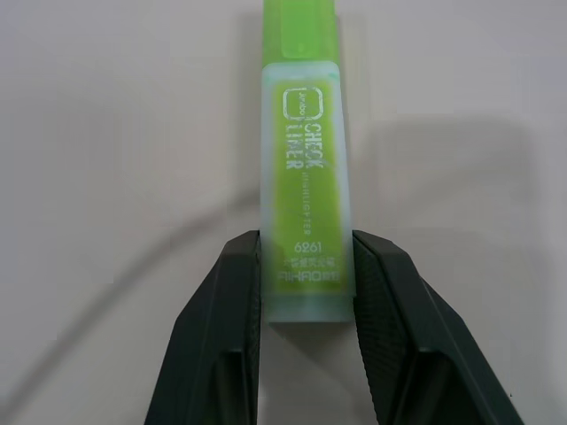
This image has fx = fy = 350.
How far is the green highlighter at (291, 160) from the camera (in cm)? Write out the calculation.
Actual size ≈ 2.4 cm
Edges: (261, 161), (346, 160)
Apparent size = √((346 - 261)² + (161 - 160)²) = 85 px
Depth = focal length × actual size / apparent size = 350 × 2.4 / 85 = 9.9 cm
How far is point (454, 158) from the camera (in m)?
0.105
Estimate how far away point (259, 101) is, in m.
0.105
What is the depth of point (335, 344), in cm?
8.8
